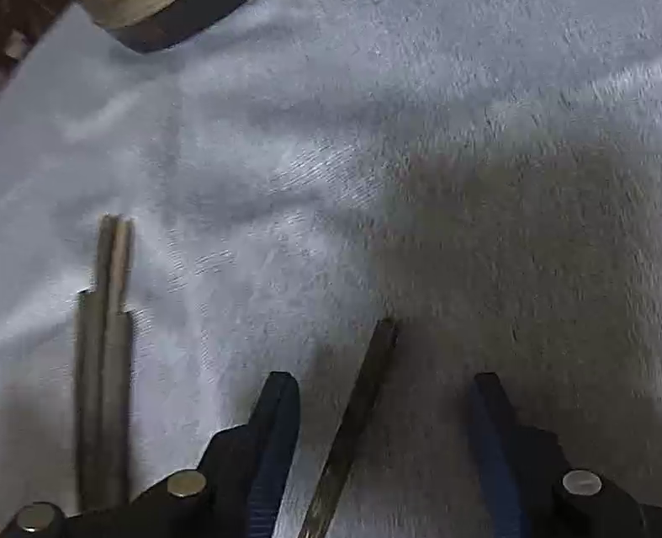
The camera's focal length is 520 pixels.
In the actual world, pixel (207, 114) is how far from the round table seen at (622, 35)? Report lengths in meters.
Answer: about 0.172 m
Where along the depth axis is pixel (179, 250), counting from the camera? Report lengths in meters.
Answer: about 0.196 m
Depth estimate for the round table seen at (622, 35), please. Report lengths in meters.
Answer: about 0.139 m
What distance separates pixel (26, 307) from pixel (85, 370)? Report lengths in meters.
Answer: about 0.075 m
How far is pixel (138, 173) from pixel (179, 250)? Report lengths in meters.
Answer: about 0.060 m
Verify: pixel (26, 307) has smaller depth from the camera than pixel (225, 386). Reply YES or NO.
Answer: NO
Along the viewing direction, how far away is pixel (207, 114)? Report lengths in meters.
Answer: about 0.220 m
